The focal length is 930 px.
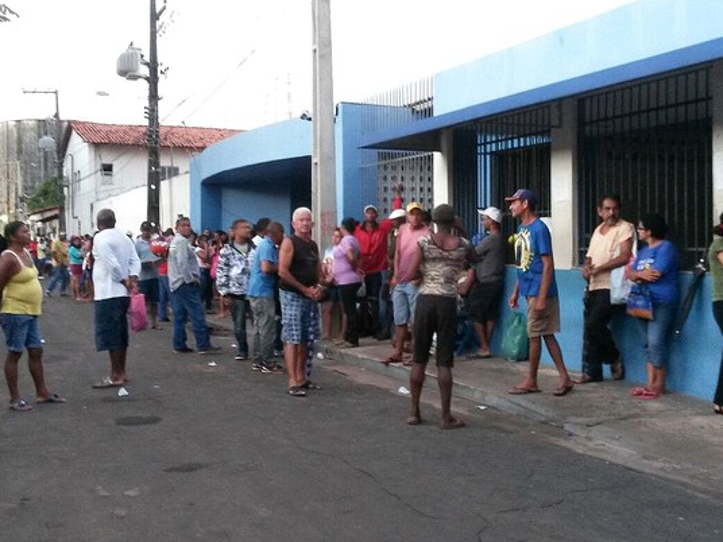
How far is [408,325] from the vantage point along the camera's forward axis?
35.6ft

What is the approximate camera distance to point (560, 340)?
10365 mm

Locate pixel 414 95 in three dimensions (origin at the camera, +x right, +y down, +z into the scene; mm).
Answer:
(824, -2723, 14296)

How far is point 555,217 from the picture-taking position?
10.6 m

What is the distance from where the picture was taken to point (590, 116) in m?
10.0

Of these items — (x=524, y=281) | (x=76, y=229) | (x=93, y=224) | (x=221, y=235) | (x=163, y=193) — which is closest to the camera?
(x=524, y=281)

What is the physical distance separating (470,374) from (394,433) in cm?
264

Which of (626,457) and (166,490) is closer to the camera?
(166,490)

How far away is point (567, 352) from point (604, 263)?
5.31 ft

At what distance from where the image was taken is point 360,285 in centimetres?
1217

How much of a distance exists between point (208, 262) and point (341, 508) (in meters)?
12.5

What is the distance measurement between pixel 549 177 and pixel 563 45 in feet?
4.97

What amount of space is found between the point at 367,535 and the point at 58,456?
9.32 feet

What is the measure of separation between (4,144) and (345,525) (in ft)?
264

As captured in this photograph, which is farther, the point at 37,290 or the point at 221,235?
the point at 221,235

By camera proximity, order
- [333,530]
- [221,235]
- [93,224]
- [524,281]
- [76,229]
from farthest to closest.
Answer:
[76,229], [93,224], [221,235], [524,281], [333,530]

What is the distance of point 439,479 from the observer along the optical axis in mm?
6084

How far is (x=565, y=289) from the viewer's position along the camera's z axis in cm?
1020

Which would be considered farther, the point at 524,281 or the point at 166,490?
the point at 524,281

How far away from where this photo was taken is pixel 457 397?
30.6 ft

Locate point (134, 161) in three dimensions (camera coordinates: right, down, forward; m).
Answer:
(-11.24, -5.44, 45.73)

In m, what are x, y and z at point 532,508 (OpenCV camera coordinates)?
(1.00, 1.40, 5.46)

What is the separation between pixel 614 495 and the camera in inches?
228
